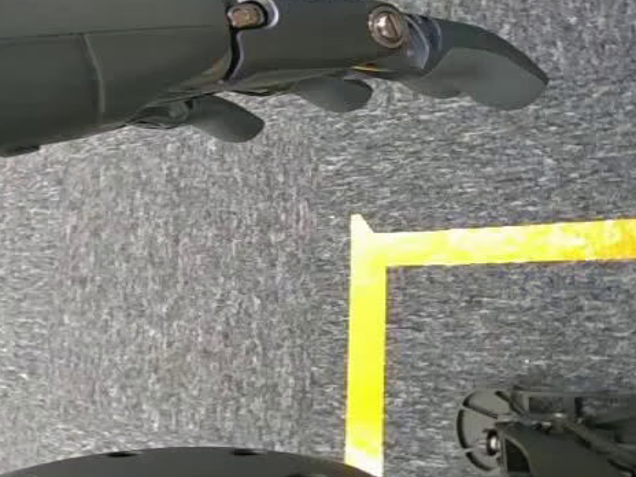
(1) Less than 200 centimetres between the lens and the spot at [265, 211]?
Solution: yep
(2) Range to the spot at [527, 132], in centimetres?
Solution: Maybe 79.1 centimetres.
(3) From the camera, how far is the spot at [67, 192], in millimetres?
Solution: Roughly 1361 millimetres from the viewpoint.
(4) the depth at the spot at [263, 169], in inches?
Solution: It's roughly 41.1 inches from the lens.
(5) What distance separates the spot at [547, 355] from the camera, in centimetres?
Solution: 72.6 centimetres.
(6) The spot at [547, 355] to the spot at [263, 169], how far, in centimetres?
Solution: I'd say 55.7 centimetres.
